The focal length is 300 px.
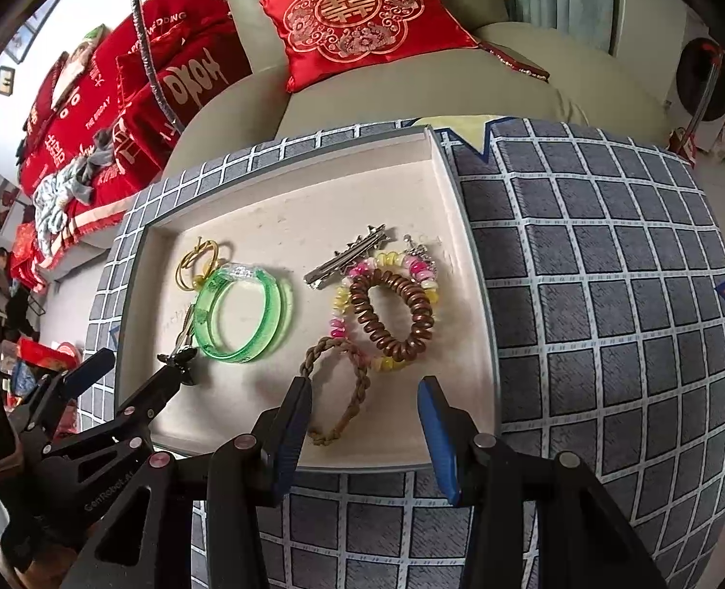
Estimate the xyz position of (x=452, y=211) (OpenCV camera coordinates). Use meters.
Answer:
(0.056, -0.052, 0.175)

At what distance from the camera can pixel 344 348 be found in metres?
0.172

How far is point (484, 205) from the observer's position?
19.0cm

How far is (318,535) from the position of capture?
14.0 cm

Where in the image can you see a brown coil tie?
(393, 313)

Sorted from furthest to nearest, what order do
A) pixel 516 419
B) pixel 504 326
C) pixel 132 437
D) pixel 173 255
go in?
pixel 173 255 → pixel 504 326 → pixel 516 419 → pixel 132 437

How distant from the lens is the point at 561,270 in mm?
159

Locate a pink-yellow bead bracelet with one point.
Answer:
[421,270]

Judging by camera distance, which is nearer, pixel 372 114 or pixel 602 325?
pixel 602 325

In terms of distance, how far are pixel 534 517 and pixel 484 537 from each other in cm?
12.8

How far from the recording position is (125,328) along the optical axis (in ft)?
0.693

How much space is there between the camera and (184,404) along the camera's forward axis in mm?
195

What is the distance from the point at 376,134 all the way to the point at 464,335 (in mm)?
152

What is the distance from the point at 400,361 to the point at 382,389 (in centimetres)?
1.9

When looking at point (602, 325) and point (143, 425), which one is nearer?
point (143, 425)

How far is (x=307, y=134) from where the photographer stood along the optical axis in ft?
0.878

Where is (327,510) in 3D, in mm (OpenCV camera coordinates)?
(-21, 131, 146)

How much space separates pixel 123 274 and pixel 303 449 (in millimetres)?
330

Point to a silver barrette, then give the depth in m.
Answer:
[347,262], 0.190 m

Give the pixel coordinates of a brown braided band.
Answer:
[339, 391]

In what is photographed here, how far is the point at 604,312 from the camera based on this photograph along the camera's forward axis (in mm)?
142
